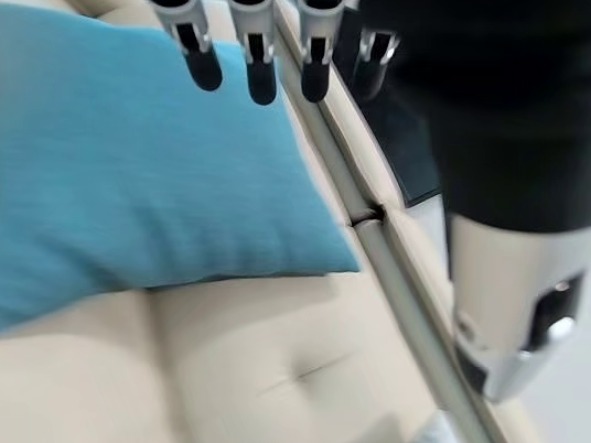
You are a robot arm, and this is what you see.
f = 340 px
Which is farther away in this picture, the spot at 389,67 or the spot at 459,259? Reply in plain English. Probably the spot at 459,259.
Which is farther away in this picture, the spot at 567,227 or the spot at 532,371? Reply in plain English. Probably the spot at 532,371.
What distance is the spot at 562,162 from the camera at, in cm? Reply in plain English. It's 6.8 centimeters away.
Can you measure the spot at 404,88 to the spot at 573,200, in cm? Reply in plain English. 4.3 centimeters
